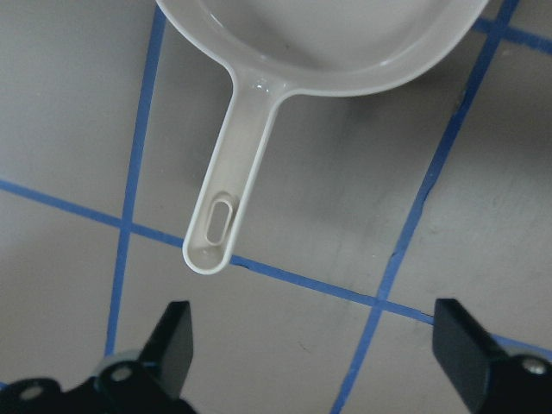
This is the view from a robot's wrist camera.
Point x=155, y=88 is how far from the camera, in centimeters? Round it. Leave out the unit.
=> 32
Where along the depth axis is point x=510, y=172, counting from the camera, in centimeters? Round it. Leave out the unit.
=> 31
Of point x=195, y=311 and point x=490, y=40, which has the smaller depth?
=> point x=490, y=40
